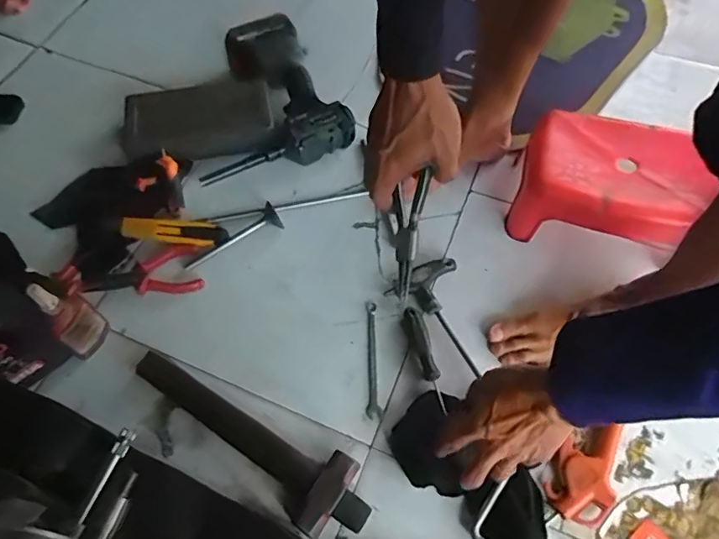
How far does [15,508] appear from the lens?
1.108 feet

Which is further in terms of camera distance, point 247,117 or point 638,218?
point 247,117

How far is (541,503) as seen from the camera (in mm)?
542

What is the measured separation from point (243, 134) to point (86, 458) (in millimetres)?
508

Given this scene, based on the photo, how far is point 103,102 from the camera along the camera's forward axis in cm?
104.6

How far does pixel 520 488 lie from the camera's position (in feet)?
1.79

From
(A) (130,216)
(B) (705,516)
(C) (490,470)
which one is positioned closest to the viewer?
(C) (490,470)

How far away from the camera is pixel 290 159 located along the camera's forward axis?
2.451ft

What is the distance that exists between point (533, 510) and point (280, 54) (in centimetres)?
71.2

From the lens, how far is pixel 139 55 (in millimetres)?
1110

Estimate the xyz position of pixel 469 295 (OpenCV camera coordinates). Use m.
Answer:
(0.149, 0.036, 0.691)

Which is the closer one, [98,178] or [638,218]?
[638,218]

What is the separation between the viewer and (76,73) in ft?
3.14

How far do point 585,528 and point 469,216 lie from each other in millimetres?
411

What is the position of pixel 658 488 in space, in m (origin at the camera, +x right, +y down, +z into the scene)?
(0.326, 0.240, 0.570)

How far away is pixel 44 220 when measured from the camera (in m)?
0.68

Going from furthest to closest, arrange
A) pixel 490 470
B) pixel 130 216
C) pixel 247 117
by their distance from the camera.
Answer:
1. pixel 247 117
2. pixel 130 216
3. pixel 490 470

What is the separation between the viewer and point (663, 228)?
615mm

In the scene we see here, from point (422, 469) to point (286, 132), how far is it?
0.49m

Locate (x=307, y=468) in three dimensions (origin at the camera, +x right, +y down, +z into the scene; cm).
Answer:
(-6.0, 22.7, 57.0)

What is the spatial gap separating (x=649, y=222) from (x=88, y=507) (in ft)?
2.13

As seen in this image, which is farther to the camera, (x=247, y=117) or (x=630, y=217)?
(x=247, y=117)

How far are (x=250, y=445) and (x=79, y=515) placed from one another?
256 mm
